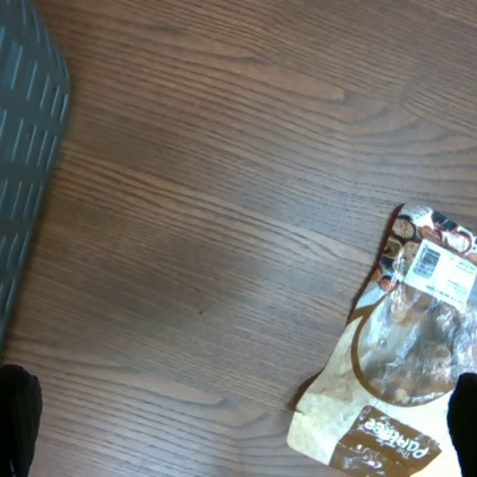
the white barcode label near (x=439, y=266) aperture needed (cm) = 5.0
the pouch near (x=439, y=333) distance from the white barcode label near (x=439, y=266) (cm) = 5.3
